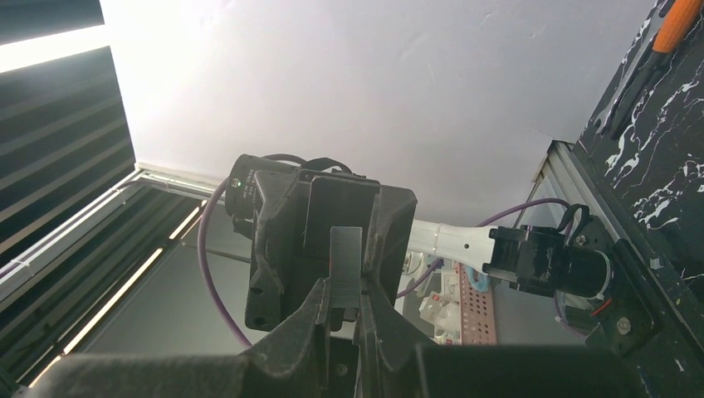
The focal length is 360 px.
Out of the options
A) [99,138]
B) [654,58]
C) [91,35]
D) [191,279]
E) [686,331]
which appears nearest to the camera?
[686,331]

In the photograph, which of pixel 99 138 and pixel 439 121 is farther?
pixel 99 138

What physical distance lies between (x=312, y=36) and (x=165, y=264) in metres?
2.857

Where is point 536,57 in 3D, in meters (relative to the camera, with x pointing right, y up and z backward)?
(0.315, 0.248, -0.610)

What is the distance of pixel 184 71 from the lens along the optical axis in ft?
2.467

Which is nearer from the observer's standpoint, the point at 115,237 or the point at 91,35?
the point at 91,35

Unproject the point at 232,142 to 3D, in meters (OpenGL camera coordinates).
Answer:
(-0.279, 0.140, -0.829)

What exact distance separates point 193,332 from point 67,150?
1.496 m

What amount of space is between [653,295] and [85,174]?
3156 millimetres

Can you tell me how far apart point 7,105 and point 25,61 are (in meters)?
0.791

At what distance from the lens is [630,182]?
45.4 cm

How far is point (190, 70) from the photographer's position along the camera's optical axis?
2.450 ft

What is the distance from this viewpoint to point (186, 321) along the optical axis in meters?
2.637

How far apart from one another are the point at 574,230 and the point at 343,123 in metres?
0.464

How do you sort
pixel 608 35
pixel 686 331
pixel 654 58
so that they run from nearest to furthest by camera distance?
pixel 686 331, pixel 654 58, pixel 608 35

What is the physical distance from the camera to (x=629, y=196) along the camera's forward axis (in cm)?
45.2

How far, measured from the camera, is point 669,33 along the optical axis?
429 mm

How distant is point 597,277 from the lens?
43.6 centimetres

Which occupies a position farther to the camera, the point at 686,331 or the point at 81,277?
the point at 81,277

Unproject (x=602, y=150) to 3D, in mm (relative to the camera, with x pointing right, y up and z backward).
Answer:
(373, 78, -532)

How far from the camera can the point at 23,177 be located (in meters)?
2.145

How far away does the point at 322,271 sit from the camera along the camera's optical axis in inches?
9.19

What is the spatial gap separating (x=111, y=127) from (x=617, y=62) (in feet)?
9.822
